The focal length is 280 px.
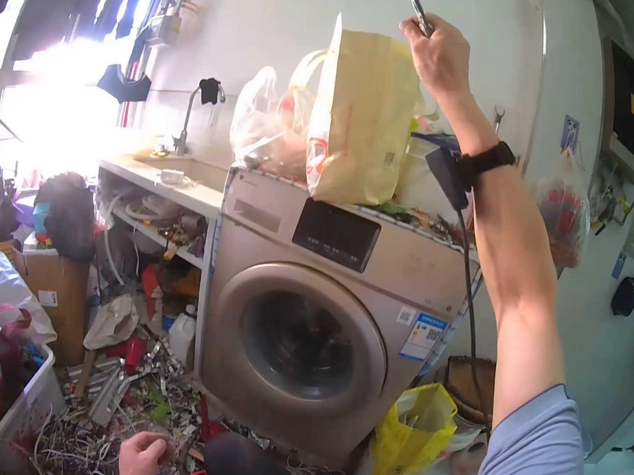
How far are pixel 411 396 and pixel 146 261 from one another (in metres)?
1.258

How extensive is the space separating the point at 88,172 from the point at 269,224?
4.030 feet

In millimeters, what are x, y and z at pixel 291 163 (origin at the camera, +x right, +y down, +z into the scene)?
(-62, -184, 674)

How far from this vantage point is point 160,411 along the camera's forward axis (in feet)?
2.461

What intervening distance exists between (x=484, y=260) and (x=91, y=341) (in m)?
1.288

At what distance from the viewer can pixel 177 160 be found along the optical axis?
1.277m

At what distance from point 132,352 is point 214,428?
1.347 feet

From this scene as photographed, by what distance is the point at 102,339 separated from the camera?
2.783 feet

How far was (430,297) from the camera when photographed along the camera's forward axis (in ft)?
1.665

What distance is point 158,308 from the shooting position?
1.182 meters

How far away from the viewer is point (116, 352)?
874mm

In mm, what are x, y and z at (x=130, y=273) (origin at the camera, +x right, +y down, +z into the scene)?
(-1014, 194, 1277)

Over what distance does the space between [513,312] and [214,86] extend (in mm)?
1418

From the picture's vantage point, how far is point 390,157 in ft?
1.674

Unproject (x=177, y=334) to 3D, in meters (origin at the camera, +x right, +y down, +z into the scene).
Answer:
(-0.518, 0.366, 0.913)

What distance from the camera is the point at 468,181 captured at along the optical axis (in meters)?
0.265

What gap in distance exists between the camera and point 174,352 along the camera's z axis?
3.070 feet

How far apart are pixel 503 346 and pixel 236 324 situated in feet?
2.142
